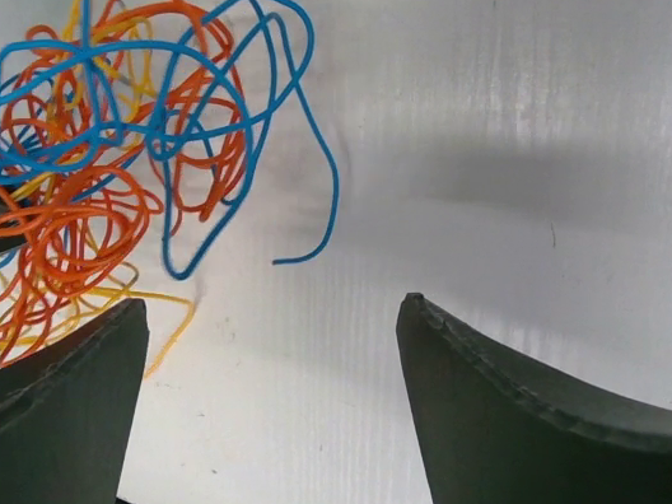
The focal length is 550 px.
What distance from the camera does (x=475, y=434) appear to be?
97mm

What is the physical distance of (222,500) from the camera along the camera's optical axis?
0.260 meters

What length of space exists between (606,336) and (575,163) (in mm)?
53

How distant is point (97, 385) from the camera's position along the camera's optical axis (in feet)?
0.337

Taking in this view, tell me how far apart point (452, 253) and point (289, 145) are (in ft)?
0.227

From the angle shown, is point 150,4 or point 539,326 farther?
point 150,4

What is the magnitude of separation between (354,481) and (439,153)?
0.136 m

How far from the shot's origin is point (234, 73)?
0.657 ft

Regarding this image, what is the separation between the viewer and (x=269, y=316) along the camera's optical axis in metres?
0.222

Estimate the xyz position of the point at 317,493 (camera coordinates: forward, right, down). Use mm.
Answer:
(235, -9, 102)

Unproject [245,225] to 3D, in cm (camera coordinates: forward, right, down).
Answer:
(21.6, -3.7, -1.1)

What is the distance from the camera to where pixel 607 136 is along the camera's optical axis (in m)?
0.159

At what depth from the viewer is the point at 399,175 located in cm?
18.6

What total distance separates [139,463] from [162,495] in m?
0.020

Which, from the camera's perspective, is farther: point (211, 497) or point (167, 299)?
point (211, 497)

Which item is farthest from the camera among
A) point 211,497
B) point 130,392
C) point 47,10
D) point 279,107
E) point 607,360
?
point 211,497

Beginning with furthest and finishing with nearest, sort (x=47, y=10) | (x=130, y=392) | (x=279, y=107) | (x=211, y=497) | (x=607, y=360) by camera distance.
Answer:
(x=211, y=497) → (x=47, y=10) → (x=279, y=107) → (x=607, y=360) → (x=130, y=392)

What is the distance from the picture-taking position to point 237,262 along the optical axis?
22.2cm

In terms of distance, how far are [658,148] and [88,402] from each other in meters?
0.154

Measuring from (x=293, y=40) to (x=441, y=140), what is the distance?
62 millimetres

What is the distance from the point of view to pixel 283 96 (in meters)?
0.195

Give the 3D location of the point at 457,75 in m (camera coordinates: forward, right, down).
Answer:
(0.170, 0.036, -0.054)

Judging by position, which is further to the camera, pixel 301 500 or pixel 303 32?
pixel 301 500
